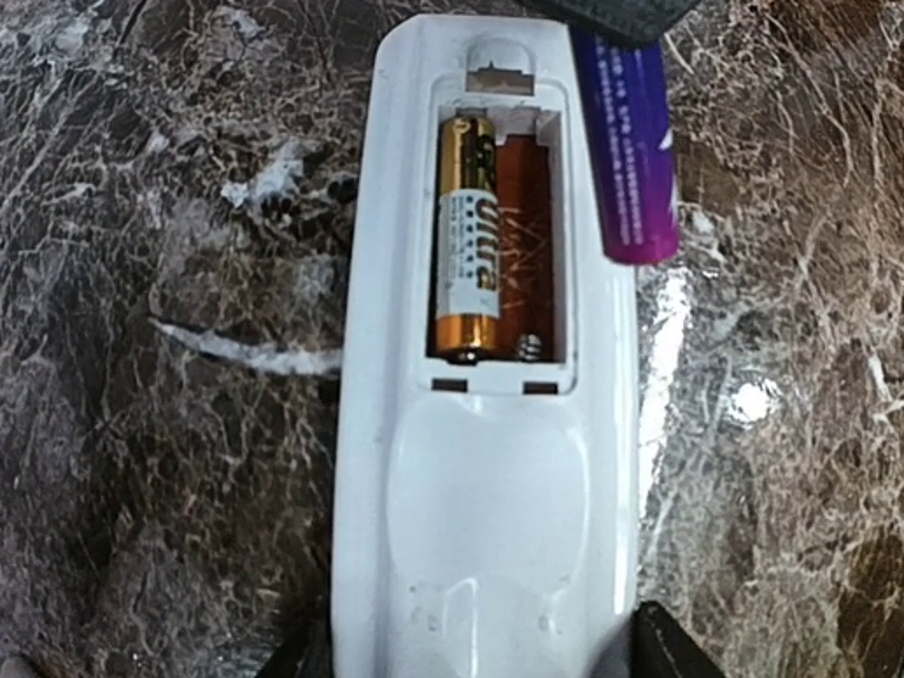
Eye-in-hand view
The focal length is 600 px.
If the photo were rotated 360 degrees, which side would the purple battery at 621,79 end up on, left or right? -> right
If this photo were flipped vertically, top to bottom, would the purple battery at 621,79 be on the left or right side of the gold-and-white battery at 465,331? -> right
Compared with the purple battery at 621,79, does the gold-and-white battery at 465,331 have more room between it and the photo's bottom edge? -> no
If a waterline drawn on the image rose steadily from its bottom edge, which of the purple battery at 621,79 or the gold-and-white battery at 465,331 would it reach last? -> the purple battery
